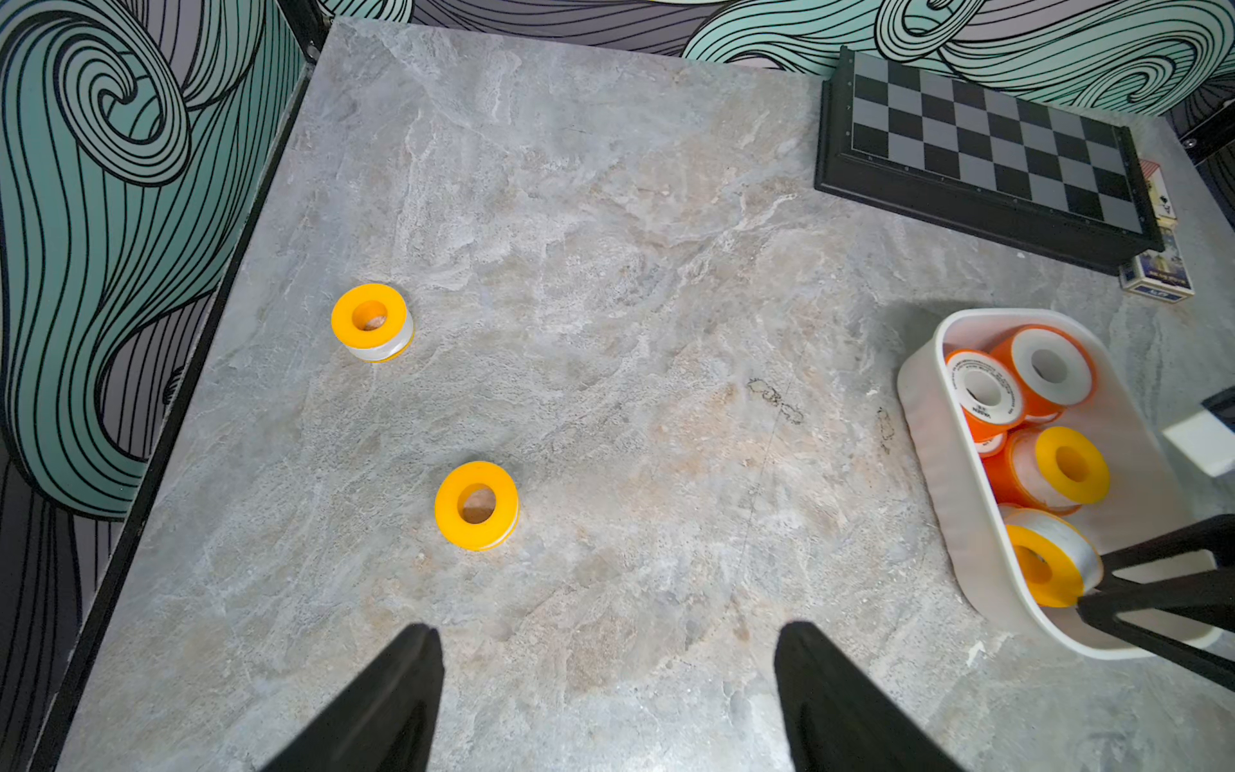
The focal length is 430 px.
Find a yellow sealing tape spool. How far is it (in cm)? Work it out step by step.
Location: (478, 475)
Opposite edges: (435, 506), (518, 506)
Size in the image = 518 - 435 = 83 px
Real size ≈ 6.1 cm
Depth = focal length · real size / size in the image = 430 · 6.1 / 83 = 31.6 cm
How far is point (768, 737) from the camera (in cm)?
29.9
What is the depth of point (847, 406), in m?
0.39
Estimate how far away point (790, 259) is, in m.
0.45
